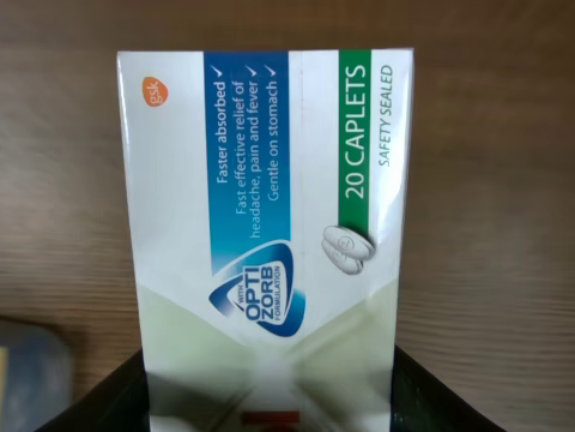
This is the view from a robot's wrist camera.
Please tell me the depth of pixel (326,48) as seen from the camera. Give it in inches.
7.1in
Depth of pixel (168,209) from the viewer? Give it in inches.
2.8in
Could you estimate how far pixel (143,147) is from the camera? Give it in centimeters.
6.8cm
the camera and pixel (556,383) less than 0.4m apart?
yes
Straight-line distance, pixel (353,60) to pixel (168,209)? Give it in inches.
1.6in
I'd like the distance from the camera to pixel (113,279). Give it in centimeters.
17.7cm
